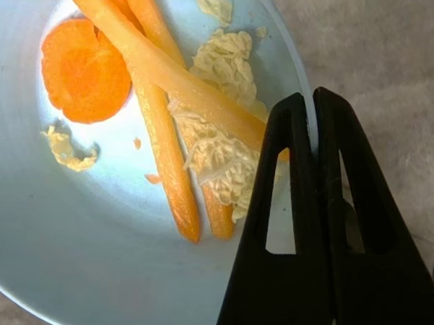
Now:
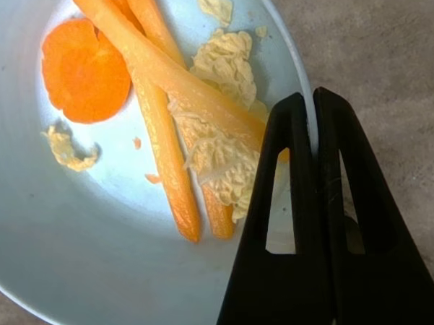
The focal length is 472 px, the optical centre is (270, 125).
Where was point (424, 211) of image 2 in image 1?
[417, 192]
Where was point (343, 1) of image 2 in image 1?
out of view
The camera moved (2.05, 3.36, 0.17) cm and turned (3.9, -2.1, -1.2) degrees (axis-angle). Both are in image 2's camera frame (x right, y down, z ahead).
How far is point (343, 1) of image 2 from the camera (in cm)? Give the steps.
Match in image 1: out of view, so can't triangulate
Depth ≈ 72.8 cm
